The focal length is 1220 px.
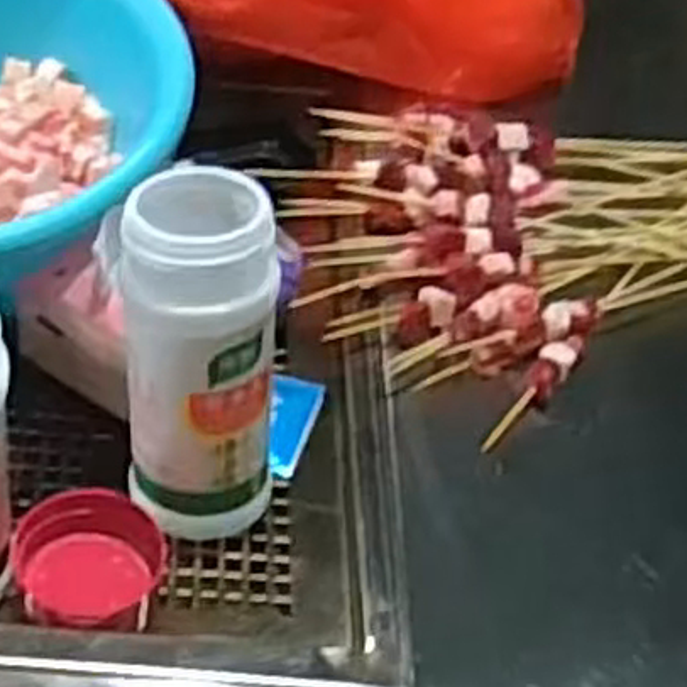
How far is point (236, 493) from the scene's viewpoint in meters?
0.543

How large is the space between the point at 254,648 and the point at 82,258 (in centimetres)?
19.4

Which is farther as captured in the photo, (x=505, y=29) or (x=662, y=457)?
(x=505, y=29)

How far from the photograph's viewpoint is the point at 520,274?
64.1 cm

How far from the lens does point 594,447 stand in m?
0.613

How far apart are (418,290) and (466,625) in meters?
0.183

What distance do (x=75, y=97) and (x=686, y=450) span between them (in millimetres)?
377

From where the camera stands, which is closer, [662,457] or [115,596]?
[115,596]

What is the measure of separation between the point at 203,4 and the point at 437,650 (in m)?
0.387

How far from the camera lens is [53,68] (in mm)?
707

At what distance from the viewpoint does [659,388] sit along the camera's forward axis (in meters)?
0.642

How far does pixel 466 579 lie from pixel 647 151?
0.327 metres

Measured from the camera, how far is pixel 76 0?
0.699 meters

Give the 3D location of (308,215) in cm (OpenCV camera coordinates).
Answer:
(-2.1, -7.1, 69.8)

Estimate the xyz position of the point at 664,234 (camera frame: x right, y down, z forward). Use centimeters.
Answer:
(17.0, -5.7, 69.4)

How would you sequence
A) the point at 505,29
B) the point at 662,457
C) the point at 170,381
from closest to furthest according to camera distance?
the point at 170,381, the point at 662,457, the point at 505,29

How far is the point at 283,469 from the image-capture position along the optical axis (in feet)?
1.928

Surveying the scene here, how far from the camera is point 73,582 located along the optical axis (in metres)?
0.520

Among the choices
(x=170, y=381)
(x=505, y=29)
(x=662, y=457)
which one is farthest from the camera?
(x=505, y=29)

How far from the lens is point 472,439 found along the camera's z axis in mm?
603

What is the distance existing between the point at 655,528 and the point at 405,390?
0.435 ft

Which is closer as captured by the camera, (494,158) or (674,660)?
(674,660)

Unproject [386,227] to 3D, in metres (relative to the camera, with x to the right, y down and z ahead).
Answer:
(0.022, -0.063, 0.685)
